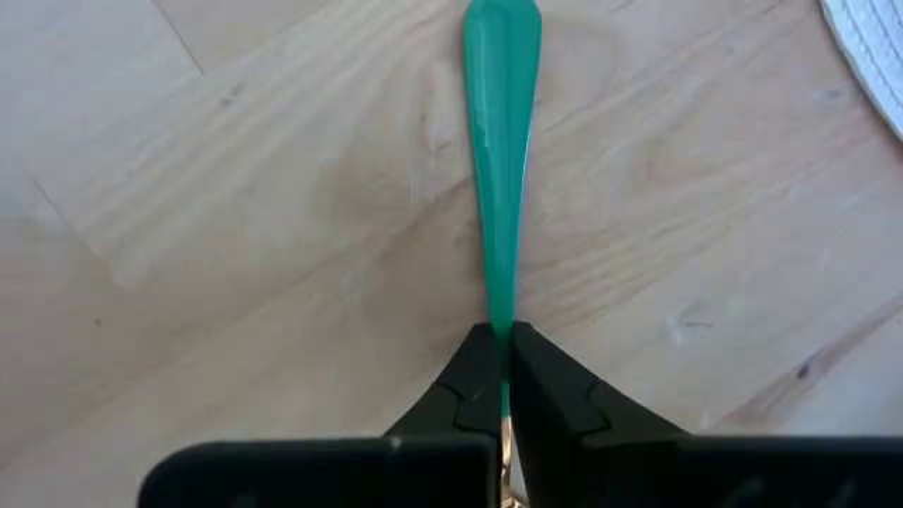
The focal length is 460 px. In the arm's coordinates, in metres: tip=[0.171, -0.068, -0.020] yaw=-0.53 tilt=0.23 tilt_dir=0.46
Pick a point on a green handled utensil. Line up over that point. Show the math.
Green handled utensil: at (502, 323)
Spot straight below the gripper: (497, 338)
Error right in the picture ≈ 0.000 m
Error up in the picture ≈ 0.007 m
Picture right, in the arm's axes = (cos(yaw), sin(yaw)) = (cos(-0.53), sin(-0.53)) = (0.863, -0.506)
Picture up, in the arm's axes = (-sin(yaw), cos(yaw)) = (0.506, 0.863)
Move = error right · picture right + error up · picture up = 0.000 · (0.863, -0.506) + 0.007 · (0.506, 0.863) = (0.004, 0.006) m
Target = tip + move = (0.171, -0.068) + (0.004, 0.006) = (0.175, -0.062) m
Distance to move = √(0.004² + 0.006²) = 0.007 m
Lined up to begin with (within 0.02 m)? 0.007 < 0.02, so yes
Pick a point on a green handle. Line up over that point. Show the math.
Green handle: at (502, 155)
Spot straight below the gripper: (497, 338)
Error right in the picture ≈ -0.001 m
Error up in the picture ≈ 0.043 m
Picture right, in the arm's axes = (cos(yaw), sin(yaw)) = (cos(-0.53), sin(-0.53)) = (0.863, -0.506)
Picture up, in the arm's axes = (-sin(yaw), cos(yaw)) = (0.506, 0.863)
Move = error right · picture right + error up · picture up = -0.001 · (0.863, -0.506) + 0.043 · (0.506, 0.863) = (0.021, 0.038) m
Target = tip + move = (0.171, -0.068) + (0.021, 0.038) = (0.192, -0.030) m
Distance to move = √(0.021² + 0.038²) = 0.043 m
Lined up to begin with (within 0.02 m)? 0.043 ≥ 0.02, so no
